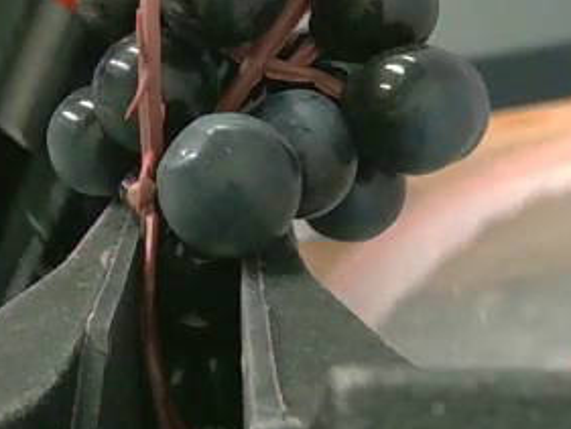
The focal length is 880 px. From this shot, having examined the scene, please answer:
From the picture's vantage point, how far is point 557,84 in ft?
1.20

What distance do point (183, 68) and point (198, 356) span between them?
0.133 feet

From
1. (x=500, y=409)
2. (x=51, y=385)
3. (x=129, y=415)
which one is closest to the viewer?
(x=500, y=409)

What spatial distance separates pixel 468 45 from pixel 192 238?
0.873ft

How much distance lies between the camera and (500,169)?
220mm

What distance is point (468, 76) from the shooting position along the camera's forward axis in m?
0.13

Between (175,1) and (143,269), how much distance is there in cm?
3.8

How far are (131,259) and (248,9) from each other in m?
0.04

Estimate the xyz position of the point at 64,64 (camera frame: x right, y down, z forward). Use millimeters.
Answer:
(-42, -28, 161)

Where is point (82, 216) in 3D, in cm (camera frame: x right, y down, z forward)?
(-4.2, 0.0, 18.1)

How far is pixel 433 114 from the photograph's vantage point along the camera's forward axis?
12.5 cm

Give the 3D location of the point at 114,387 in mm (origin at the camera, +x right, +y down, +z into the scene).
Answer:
(-17, 16, 87)

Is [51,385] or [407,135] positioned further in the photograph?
[407,135]

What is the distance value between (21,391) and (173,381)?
0.172 ft

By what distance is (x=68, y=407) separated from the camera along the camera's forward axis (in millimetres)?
69

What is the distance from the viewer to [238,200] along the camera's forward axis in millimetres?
111

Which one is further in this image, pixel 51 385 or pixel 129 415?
pixel 129 415

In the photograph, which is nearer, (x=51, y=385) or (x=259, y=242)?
(x=51, y=385)

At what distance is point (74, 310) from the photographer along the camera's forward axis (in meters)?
0.10

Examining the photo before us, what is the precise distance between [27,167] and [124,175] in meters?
0.05

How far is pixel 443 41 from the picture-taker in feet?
1.19

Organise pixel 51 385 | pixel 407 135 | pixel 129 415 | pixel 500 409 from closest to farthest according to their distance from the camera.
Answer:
pixel 500 409 < pixel 51 385 < pixel 129 415 < pixel 407 135

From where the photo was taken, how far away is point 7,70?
0.540 ft
